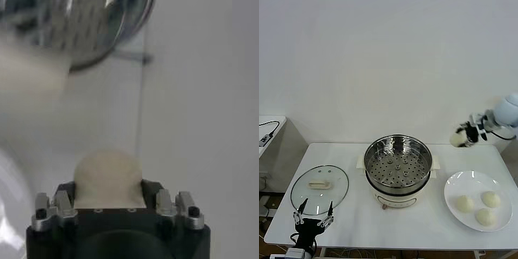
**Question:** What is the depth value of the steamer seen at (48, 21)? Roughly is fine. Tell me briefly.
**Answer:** Roughly 31 centimeters.

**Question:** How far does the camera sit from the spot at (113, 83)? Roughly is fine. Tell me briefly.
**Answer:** That's 53 centimeters.

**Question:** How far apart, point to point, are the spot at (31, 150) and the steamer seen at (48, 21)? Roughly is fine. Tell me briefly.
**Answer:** Roughly 22 centimeters in a straight line.

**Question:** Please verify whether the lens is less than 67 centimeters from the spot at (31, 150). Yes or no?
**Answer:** yes

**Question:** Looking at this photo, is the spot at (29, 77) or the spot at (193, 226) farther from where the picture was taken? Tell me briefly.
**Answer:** It would be the spot at (29, 77).

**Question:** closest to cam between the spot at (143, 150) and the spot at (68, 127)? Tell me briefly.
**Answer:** The spot at (68, 127), by the look of it.

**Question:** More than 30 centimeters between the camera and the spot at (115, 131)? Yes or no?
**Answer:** yes

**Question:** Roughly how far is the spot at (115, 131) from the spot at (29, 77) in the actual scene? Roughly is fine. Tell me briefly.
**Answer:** Estimated: 30 centimeters.

